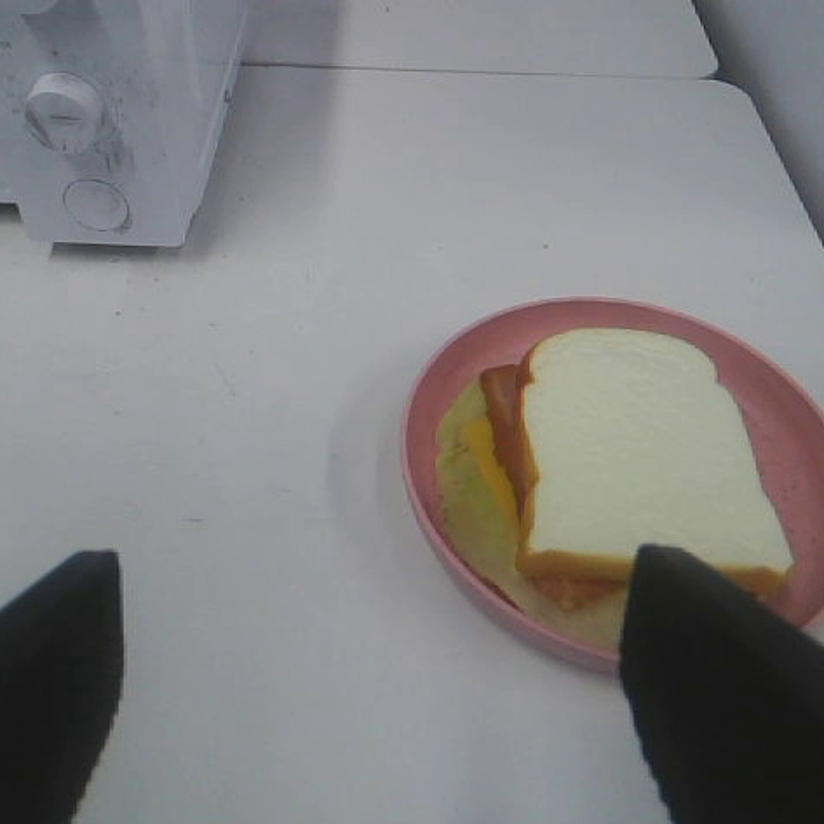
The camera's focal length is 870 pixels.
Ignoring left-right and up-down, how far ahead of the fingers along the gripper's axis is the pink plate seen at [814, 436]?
27.9 centimeters.
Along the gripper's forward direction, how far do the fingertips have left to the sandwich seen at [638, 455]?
24.3 centimeters.
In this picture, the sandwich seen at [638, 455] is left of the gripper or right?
Right.
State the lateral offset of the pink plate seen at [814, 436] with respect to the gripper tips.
Right 21.8 centimeters.
